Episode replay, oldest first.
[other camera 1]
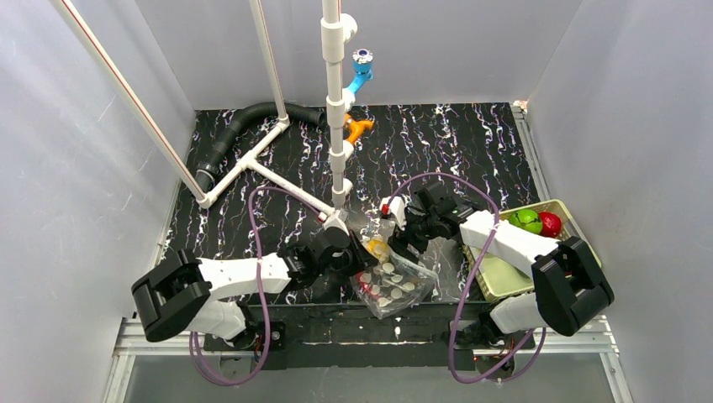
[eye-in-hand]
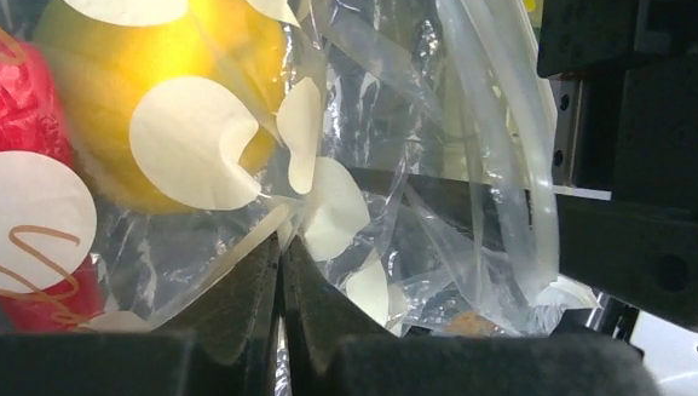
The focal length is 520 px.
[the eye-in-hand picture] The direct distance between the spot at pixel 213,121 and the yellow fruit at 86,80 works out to 2.7 centimetres.
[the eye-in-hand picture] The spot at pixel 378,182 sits 14.7 centimetres from the camera.
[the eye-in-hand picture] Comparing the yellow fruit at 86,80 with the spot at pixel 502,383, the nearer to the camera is the spot at pixel 502,383.
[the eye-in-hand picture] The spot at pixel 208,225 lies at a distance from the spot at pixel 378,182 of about 5.2 centimetres.
